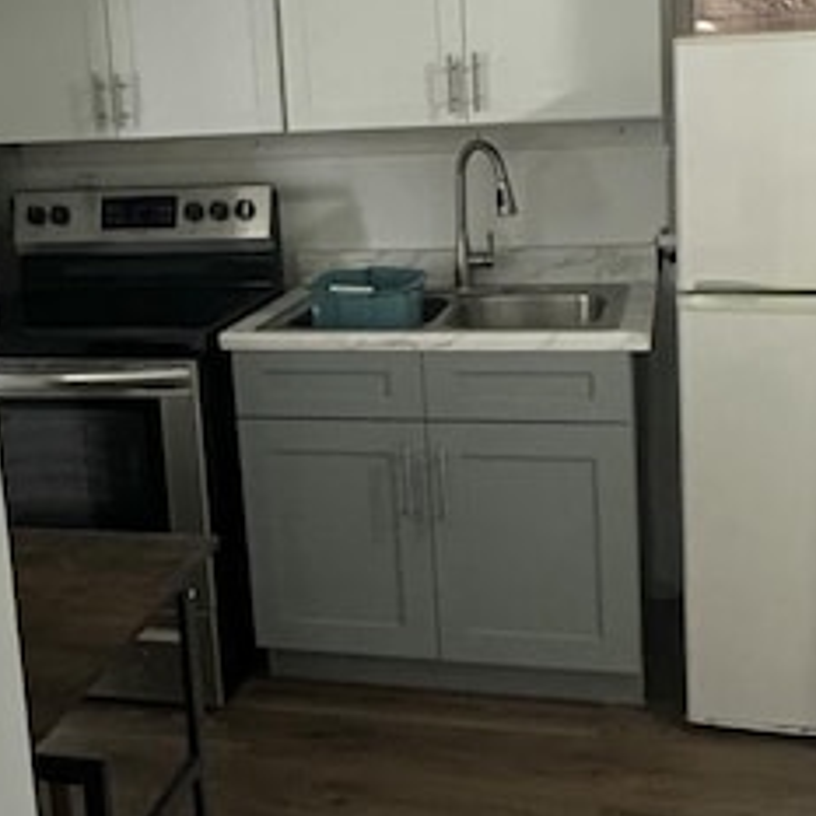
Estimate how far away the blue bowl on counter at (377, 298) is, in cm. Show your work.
Endpoints: (308, 300), (431, 300)
Actual size ≈ 31.2 cm
Size in the image = 431 − 308 = 123 px
Focal length ≈ 1240 px
Depth = focal length × actual size / size in the image = 1240 × 31.2 / 123 = 314.5 cm
